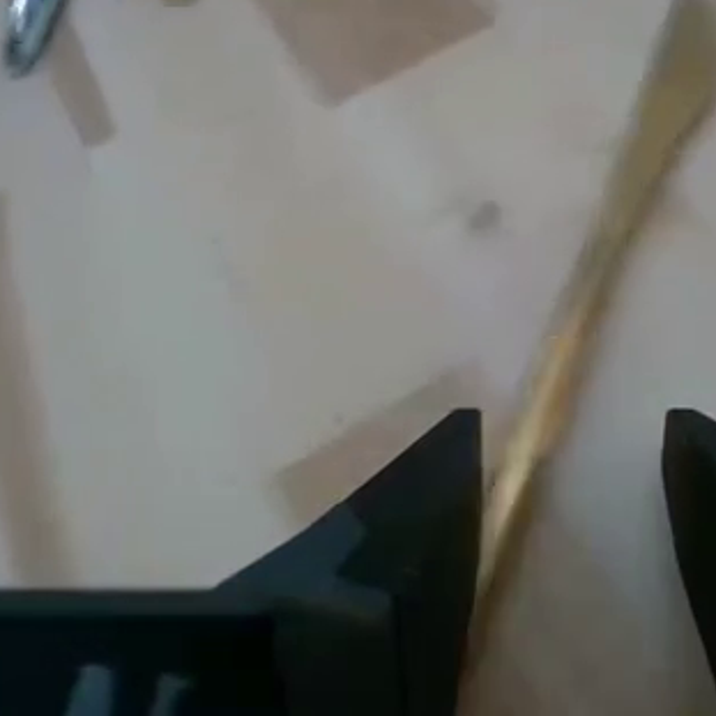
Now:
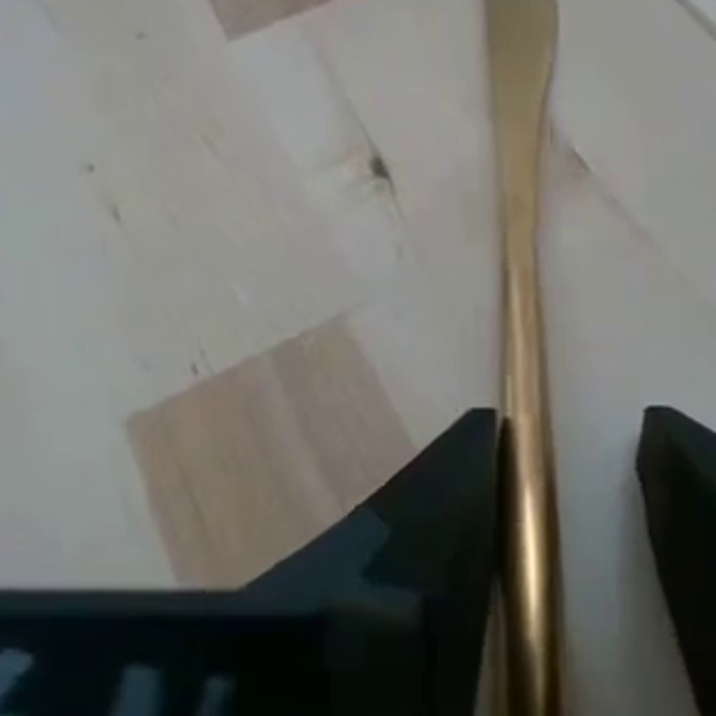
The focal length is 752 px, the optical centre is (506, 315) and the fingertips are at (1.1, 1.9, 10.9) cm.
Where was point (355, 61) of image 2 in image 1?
[451, 117]
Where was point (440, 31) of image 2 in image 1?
[526, 84]
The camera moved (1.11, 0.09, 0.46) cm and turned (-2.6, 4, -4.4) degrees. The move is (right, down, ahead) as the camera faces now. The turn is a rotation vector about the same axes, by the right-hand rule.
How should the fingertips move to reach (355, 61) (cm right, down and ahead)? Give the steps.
In image 1: (451, 117)
Lens distortion: small
With the camera's turn undone = (451, 117) rotated by (2.6, -4, 4.4) degrees = (414, 73)
Disparity in x = 414 - 355 = 59 px
Pixels from centre = 414 - 506 = -92 px
Depth = (focal length * move right - pixels from centre * move ahead) / disparity = (752 * 1.11 - (-92) * 0.46) / 59 = (834.72 - (-42.32)) / 59 = 877.04 / 59 = 14.9 cm
Right of the camera = (x - centre x) * depth / focal length = (355 - 506) * 14.9 / 752 = -3.0 cm
Down from the camera = (y - centre y) * depth / focal length = (61 - 315) * 14.9 / 752 = -5.0 cm
From the fingertips = (right, down, depth) - fingertips = (-3.0, -5.0, 14.9) - (1.1, 1.9, 10.9) = (-4.1, -6.9, 4.0) cm
Between the fingers? no
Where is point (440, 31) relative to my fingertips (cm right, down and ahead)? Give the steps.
In image 1: (526, 84)
Lens distortion: small
With the camera's turn undone = (526, 84) rotated by (2.6, -4, 4.4) degrees = (493, 46)
Disparity in x = 493 - 440 = 53 px
Pixels from centre = 493 - 506 = -13 px
Depth = (focal length * move right - pixels from centre * move ahead) / disparity = (752 * 1.11 - (-13) * 0.46) / 53 = (834.72 - (-5.98)) / 53 = 840.7 / 53 = 15.9 cm
Right of the camera = (x - centre x) * depth / focal length = (440 - 506) * 15.9 / 752 = -1.4 cm
Down from the camera = (y - centre y) * depth / focal length = (31 - 315) * 15.9 / 752 = -6.0 cm
From the fingertips = (right, down, depth) - fingertips = (-1.4, -6.0, 15.9) - (1.1, 1.9, 10.9) = (-2.5, -7.9, 5.0) cm
Between the fingers? no
